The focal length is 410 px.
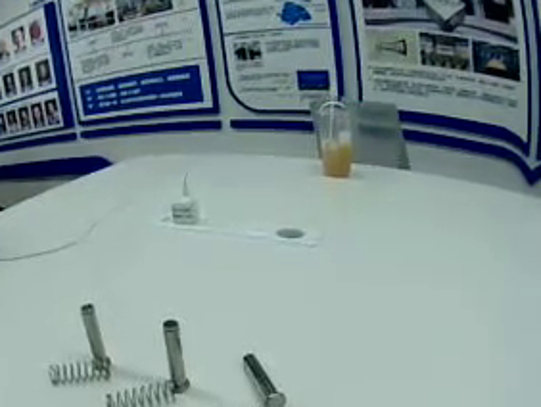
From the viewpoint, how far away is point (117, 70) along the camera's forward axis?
2.594 meters

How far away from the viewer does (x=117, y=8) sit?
7.953ft

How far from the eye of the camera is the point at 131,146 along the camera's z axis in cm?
278.7

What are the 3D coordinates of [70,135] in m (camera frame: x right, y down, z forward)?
(-1.544, -0.615, 2.938)

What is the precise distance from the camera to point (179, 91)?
8.254 feet

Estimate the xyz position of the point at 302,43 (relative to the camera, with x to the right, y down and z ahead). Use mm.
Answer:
(222, -908, 2166)

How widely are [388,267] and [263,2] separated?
206.8cm

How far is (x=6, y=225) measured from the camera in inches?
27.42

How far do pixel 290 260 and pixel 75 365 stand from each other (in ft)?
0.955

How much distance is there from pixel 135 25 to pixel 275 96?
105.1 centimetres

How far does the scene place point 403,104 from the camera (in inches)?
82.28

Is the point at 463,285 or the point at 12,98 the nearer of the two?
the point at 463,285

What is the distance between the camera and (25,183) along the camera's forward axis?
10.886 ft

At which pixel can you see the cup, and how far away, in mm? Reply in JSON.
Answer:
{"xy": [334, 144], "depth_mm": 916}

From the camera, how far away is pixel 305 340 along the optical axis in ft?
1.121

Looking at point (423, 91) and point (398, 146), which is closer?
point (398, 146)

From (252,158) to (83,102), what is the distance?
217.4 cm

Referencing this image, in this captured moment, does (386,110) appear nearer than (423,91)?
Yes
